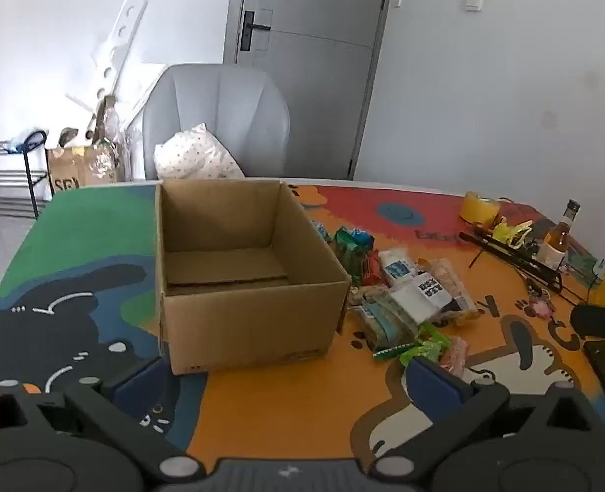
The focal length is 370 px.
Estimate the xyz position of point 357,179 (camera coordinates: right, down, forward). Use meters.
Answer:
(0.344, -0.416, 2.256)

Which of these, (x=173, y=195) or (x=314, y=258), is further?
(x=173, y=195)

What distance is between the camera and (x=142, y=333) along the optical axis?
0.34 m

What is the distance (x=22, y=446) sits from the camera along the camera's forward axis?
0.160ft

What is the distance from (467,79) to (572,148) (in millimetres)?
572

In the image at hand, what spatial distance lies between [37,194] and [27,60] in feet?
2.62

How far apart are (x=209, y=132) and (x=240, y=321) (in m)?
1.00

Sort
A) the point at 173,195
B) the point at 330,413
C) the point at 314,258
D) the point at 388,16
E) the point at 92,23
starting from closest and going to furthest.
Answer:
the point at 330,413, the point at 314,258, the point at 173,195, the point at 92,23, the point at 388,16

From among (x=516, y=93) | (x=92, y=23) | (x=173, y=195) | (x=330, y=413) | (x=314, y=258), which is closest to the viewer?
(x=330, y=413)

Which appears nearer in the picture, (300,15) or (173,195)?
(173,195)

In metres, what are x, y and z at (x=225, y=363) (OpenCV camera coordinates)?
(-0.067, 0.102, 0.304)

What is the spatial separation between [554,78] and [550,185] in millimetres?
326

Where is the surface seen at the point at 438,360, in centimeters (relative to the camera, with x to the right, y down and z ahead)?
(14.4, 11.7, 35.5)

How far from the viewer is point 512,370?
362mm

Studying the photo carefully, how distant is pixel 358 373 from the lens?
0.34 meters

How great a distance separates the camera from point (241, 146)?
1168 millimetres

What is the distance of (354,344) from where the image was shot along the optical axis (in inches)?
14.67

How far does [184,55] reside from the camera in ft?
5.59

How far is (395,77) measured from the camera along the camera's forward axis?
175.4cm

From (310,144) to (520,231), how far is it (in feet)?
5.50

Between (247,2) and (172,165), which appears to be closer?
(172,165)

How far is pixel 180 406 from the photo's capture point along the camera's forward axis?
27.1cm

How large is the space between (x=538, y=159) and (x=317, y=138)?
4.630 feet
